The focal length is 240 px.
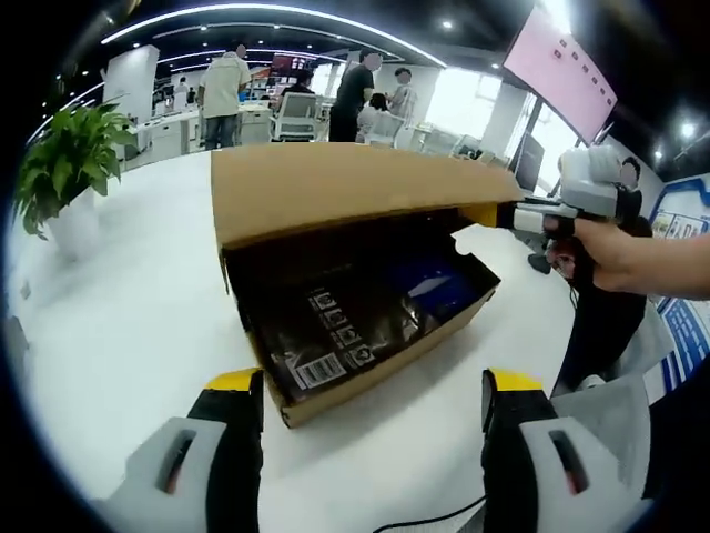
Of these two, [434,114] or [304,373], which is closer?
[304,373]

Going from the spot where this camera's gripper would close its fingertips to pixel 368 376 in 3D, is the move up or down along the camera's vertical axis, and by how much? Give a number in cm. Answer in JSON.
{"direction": "down", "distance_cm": 3.6}

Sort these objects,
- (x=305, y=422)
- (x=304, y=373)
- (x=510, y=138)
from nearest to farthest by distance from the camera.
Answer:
(x=304, y=373), (x=305, y=422), (x=510, y=138)

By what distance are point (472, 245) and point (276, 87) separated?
3304 mm

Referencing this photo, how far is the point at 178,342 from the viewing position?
0.645 ft

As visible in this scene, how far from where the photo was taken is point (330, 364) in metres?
0.17

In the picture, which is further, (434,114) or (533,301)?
(434,114)

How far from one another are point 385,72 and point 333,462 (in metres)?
7.34

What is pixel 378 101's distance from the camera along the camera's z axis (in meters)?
2.69

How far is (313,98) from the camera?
6.658 feet

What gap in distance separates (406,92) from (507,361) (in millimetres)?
3499

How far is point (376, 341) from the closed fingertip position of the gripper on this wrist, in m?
0.08

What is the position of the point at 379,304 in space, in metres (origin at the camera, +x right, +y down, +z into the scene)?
(0.011, 0.035, 0.234)

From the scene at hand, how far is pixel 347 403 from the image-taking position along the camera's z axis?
21.0 cm

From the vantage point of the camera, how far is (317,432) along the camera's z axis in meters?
0.18

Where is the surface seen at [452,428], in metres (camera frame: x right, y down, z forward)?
(0.092, 0.175, 0.205)

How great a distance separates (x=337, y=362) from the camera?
17.6 centimetres

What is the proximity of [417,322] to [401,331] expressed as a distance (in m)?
0.03

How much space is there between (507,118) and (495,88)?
76.8 centimetres

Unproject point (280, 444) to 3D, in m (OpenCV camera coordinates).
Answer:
(-0.082, 0.161, 0.160)

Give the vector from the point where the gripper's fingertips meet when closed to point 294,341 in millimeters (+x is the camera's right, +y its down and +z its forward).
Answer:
(-57, 7, 52)

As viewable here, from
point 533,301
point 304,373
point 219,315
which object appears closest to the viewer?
point 304,373

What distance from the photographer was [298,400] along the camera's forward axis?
0.463ft

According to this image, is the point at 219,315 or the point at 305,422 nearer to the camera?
the point at 305,422

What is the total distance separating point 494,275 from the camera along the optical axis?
281mm

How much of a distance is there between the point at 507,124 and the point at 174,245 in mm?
5129

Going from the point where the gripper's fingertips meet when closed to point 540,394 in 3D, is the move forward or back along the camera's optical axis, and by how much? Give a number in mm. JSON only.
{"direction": "back", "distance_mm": 55}
